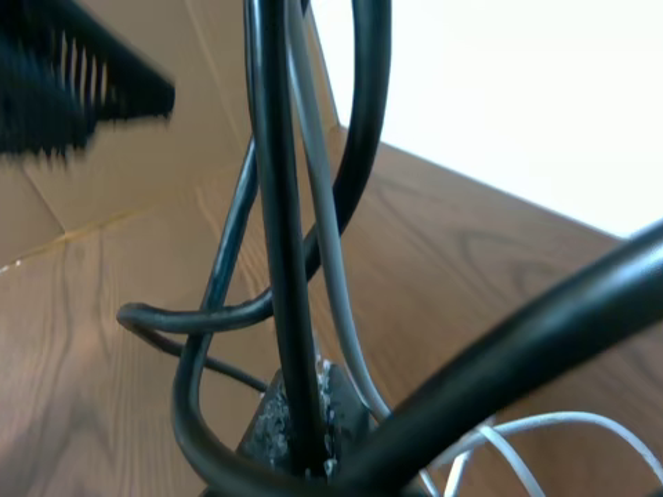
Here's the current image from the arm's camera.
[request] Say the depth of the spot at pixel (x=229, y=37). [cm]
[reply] 82
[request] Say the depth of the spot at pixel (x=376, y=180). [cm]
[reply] 72
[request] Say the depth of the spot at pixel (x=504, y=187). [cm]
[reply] 60
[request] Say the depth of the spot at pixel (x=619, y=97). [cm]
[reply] 41
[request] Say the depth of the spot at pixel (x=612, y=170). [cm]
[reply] 45
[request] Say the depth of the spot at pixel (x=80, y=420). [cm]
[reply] 44
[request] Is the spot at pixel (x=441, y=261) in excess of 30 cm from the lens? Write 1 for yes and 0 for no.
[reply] 1
